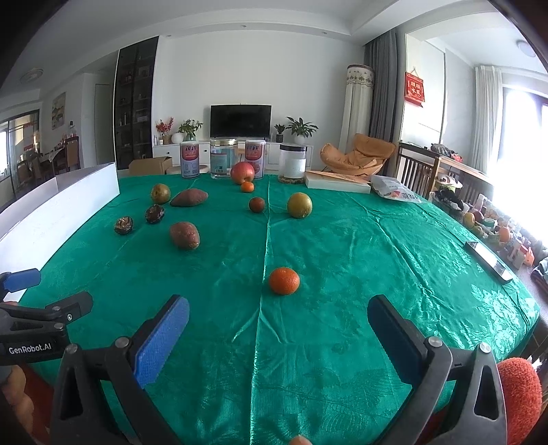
The segment joining the apple @ column 242, row 172 and the dark round fruit @ column 154, row 212 has a length of 27.0cm.
For the orange @ column 284, row 280, the width is 3.4cm.
Depth-wise, of the orange @ column 284, row 280 and the apple @ column 242, row 172, the nearer is the orange.
